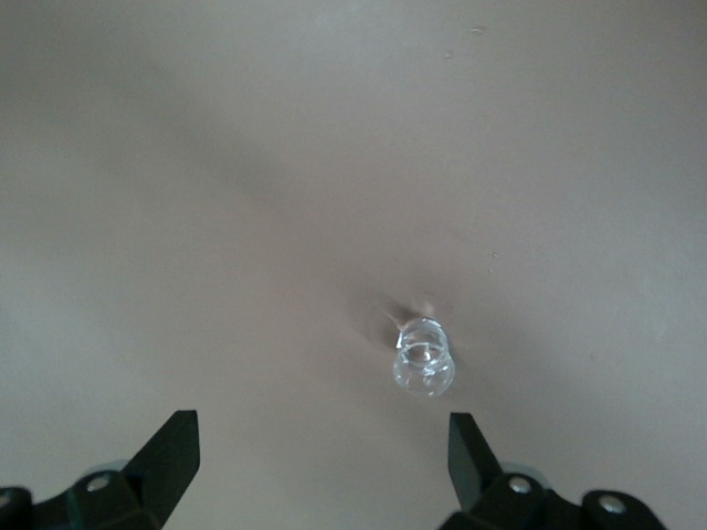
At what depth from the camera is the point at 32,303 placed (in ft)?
1.489

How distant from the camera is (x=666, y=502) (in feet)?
1.333

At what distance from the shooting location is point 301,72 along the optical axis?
355 mm

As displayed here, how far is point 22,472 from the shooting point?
519 mm

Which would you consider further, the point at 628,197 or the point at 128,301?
the point at 128,301

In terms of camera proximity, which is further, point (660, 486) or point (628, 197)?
point (660, 486)

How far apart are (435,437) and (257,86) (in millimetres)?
368

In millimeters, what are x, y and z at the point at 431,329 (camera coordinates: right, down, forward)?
(69, 58, 393)

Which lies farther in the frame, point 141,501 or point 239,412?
point 239,412

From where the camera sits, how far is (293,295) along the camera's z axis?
1.337 feet

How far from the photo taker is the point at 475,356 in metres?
0.396

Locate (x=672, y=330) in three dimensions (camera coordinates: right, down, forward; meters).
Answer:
(0.272, 0.055, 0.365)

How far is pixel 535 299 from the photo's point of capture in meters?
0.375

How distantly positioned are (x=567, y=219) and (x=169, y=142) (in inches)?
13.95

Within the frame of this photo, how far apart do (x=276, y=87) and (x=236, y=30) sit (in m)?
0.056

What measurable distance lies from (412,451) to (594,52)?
387 millimetres

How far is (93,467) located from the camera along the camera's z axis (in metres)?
0.501

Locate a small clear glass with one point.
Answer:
[422, 360]
